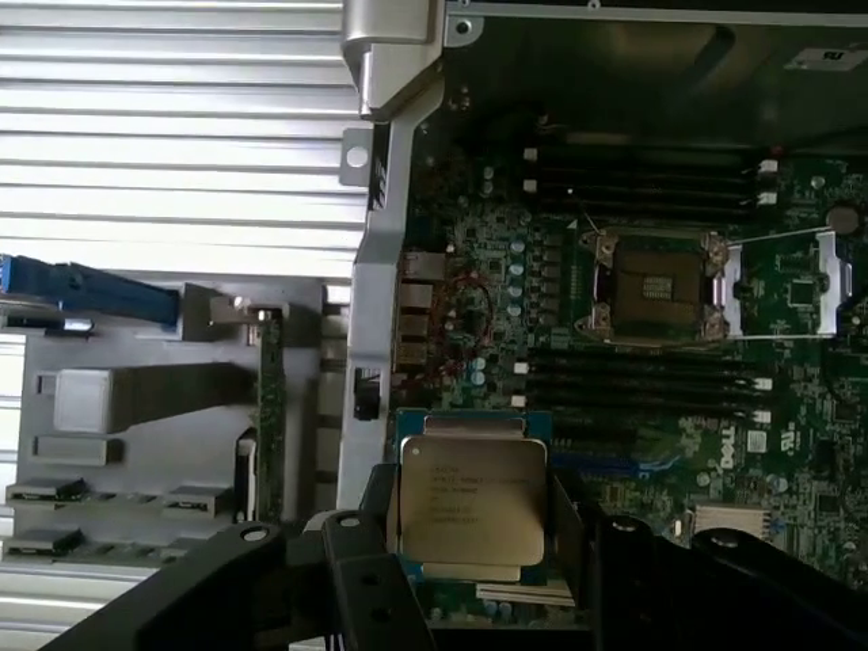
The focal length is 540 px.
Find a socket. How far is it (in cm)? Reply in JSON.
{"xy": [655, 284], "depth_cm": 34.5}
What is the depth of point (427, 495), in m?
0.139
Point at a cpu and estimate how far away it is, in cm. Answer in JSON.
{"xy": [467, 505], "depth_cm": 13.8}
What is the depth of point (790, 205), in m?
0.347
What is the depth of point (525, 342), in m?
0.353
